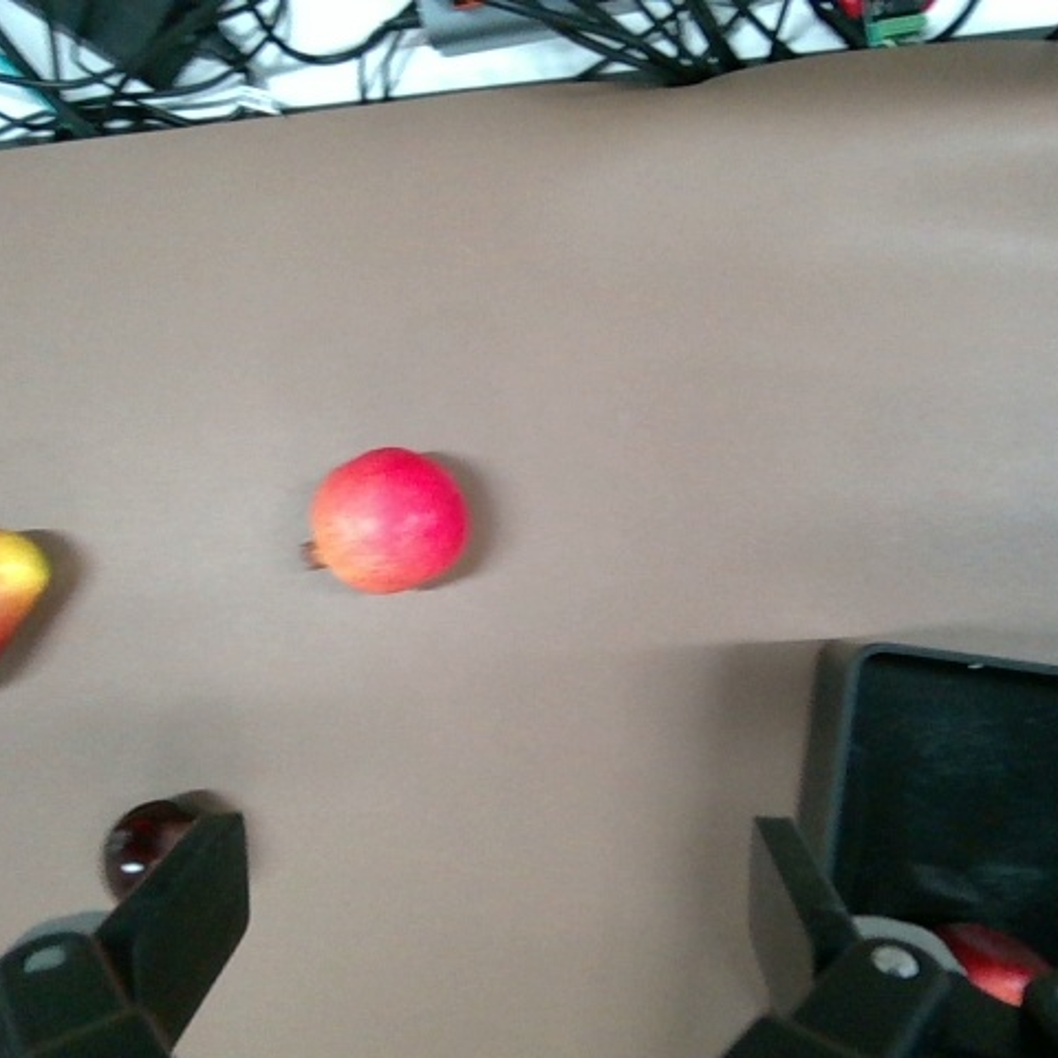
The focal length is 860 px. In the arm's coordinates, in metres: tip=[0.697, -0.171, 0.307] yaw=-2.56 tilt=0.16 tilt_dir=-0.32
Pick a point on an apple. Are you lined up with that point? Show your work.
Apple: pixel (997, 959)
Where the gripper would land: (590, 670)
Error right in the image ≈ 0.191 m
Error up in the image ≈ -0.132 m
Image right, in the arm's axes = (cos(yaw), sin(yaw)) = (cos(-2.56), sin(-2.56)) = (-0.836, -0.549)
Image up, in the arm's axes = (-sin(yaw), cos(yaw)) = (0.549, -0.836)
Move = error right × image right + error up × image up = 0.191 × (-0.836, -0.549) + (-0.132) × (0.549, -0.836) = (-0.232, 0.005) m
New position = tip + move = (0.697, -0.171) + (-0.232, 0.005) = (0.465, -0.166) m
Length of the move = √((-0.232)² + 0.005²) = 0.232 m
Lined up (within 0.02 m)? 0.232 ≥ 0.02, so no
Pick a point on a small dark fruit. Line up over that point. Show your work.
Small dark fruit: pixel (148, 838)
Where the gripper would land: (590, 670)
Error right in the image ≈ -0.234 m
Error up in the image ≈ -0.082 m
Image right, in the arm's axes = (cos(yaw), sin(yaw)) = (cos(-2.56), sin(-2.56)) = (-0.836, -0.549)
Image up, in the arm's axes = (-sin(yaw), cos(yaw)) = (0.549, -0.836)
Move = error right × image right + error up × image up = -0.234 × (-0.836, -0.549) + (-0.082) × (0.549, -0.836) = (0.151, 0.197) m
New position = tip + move = (0.697, -0.171) + (0.151, 0.197) = (0.848, 0.026) m
Length of the move = √(0.151² + 0.197²) = 0.248 m
Lined up before moving (within 0.02 m)? 0.248 ≥ 0.02, so no
